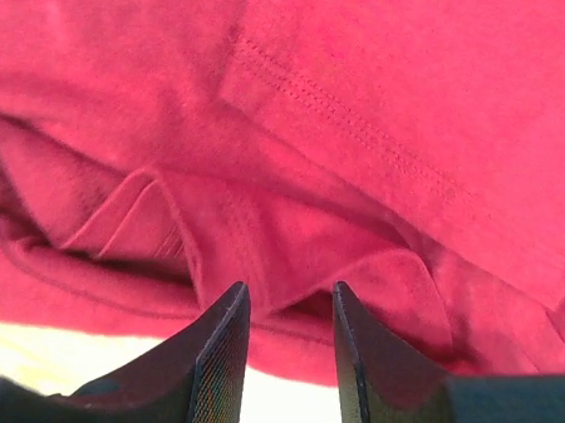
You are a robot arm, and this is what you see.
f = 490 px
If I drew a straight line from the surface at [348, 267] to the surface at [354, 80], how long would it be (mm)?

~72 mm

Estimate the camera's range to the stitched hem @ [343, 112]. Answer in mm.

189 mm, roughly.

The surface at [354, 80] closer than 400 mm to the lens?

Yep

What is the distance between the surface at [305, 299] and the stitched hem @ [343, 112], measured point to point (mm)?

Estimated: 78 mm.

Tell me the distance from the viewpoint to the surface at [348, 267]. Answer in mm.

Approximately 193 mm.

